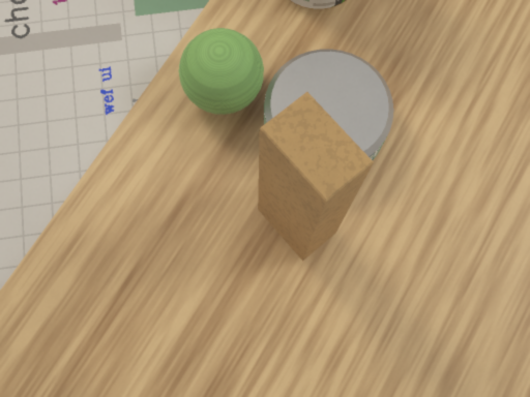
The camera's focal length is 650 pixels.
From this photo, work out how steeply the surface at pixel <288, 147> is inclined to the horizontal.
About 1°.
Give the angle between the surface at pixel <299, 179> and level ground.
About 89°.
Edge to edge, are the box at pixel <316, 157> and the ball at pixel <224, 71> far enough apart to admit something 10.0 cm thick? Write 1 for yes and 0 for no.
0
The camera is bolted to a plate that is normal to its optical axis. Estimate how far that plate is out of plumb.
About 74°.
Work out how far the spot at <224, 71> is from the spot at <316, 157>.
About 13.6 cm.
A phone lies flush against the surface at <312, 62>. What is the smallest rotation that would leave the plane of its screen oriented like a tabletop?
About 0°.
